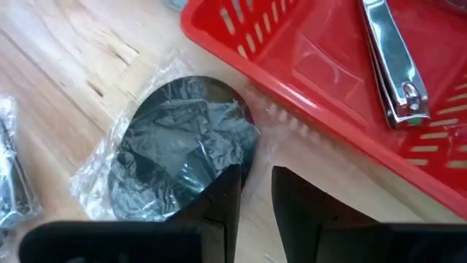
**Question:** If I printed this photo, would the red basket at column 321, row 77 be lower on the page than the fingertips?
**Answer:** no

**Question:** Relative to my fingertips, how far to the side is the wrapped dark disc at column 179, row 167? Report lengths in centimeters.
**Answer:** 4.0 cm left

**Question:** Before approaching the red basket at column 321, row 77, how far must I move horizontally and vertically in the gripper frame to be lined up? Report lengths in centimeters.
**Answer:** 3.6 cm right / 3.9 cm up

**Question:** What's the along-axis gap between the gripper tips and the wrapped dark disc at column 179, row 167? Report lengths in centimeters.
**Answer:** around 1.4 cm

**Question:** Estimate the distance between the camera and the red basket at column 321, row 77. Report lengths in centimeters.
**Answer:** around 12.7 cm

